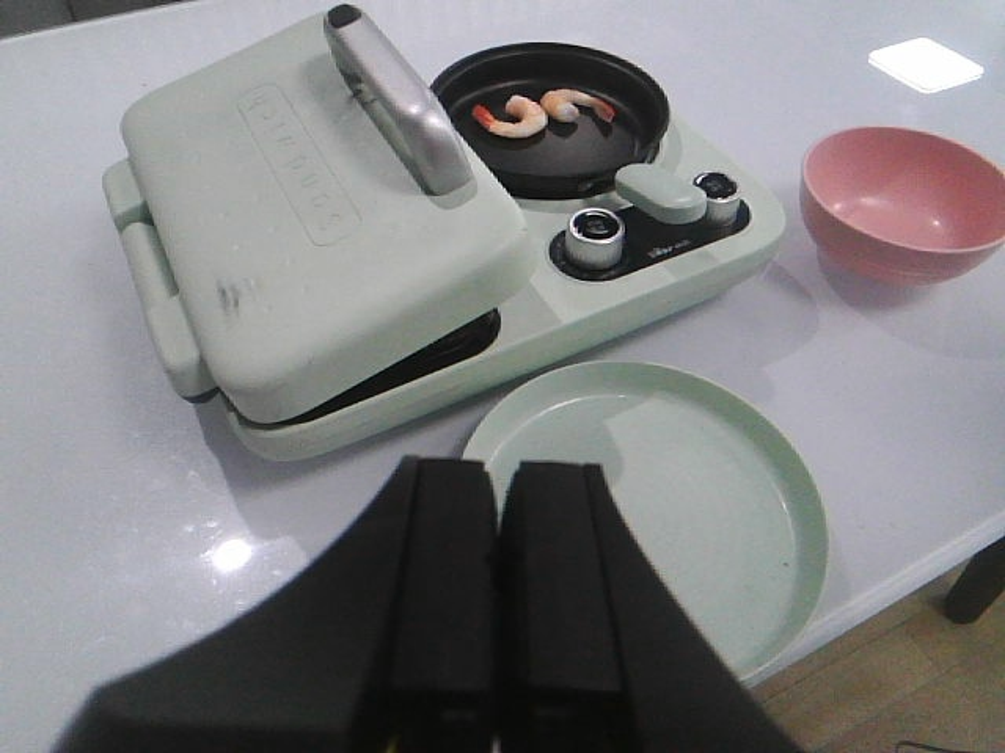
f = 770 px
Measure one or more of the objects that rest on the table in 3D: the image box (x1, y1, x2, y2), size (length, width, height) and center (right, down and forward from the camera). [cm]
white electric grill: [105, 6, 784, 460], [36.0, 24.0, 16.7], [-3.1, -11.7, 45.4] cm

